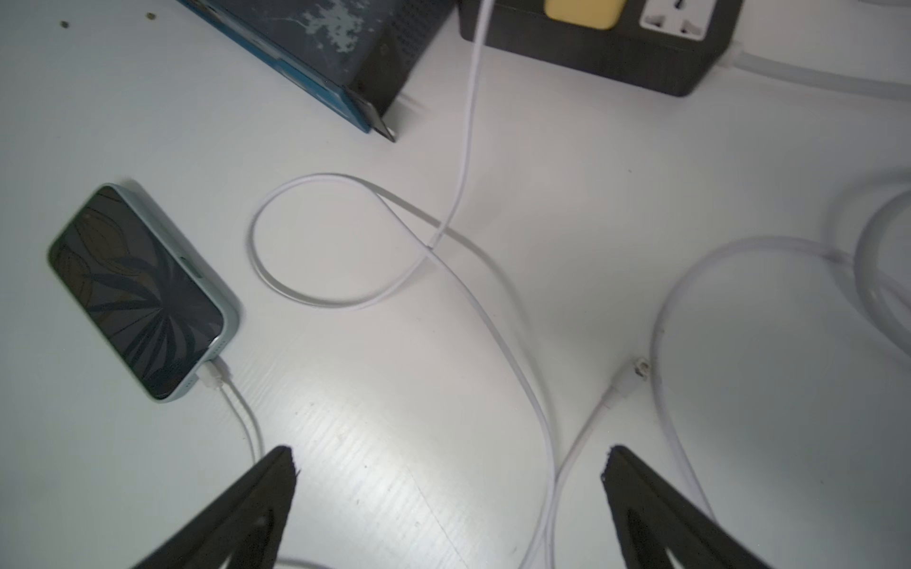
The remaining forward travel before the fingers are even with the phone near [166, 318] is 117 millimetres.
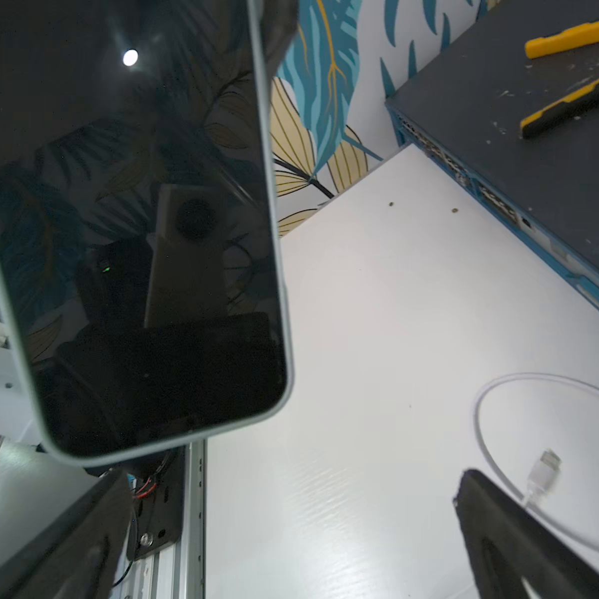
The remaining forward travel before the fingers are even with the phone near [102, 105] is 30 millimetres.
